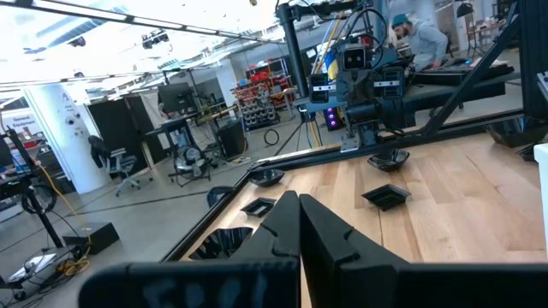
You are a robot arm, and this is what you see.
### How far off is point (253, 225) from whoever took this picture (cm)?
Approximately 49.2 centimeters.

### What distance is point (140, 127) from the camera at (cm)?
Roughly 491.0 centimeters from the viewpoint.

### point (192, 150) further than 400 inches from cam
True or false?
False.

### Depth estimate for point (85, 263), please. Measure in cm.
The depth is 273.7 centimeters.

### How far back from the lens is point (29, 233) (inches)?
Its depth is about 142.3 inches.

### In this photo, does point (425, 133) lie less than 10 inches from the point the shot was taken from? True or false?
False.

